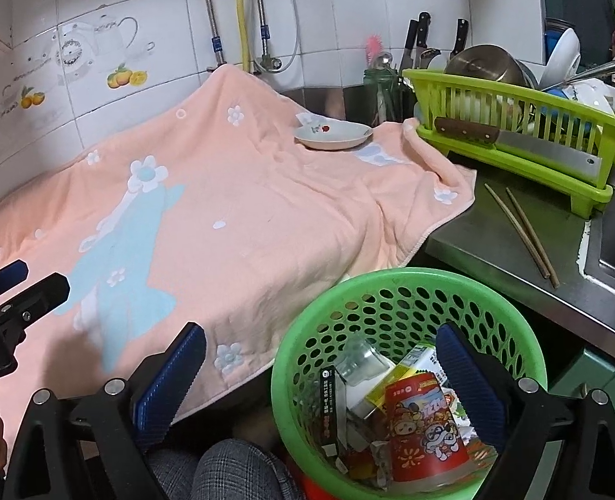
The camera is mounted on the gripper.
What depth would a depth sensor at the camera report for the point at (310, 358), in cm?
31.3
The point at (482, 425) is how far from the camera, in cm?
6.6
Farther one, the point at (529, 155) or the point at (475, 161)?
point at (475, 161)
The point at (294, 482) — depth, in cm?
29.2
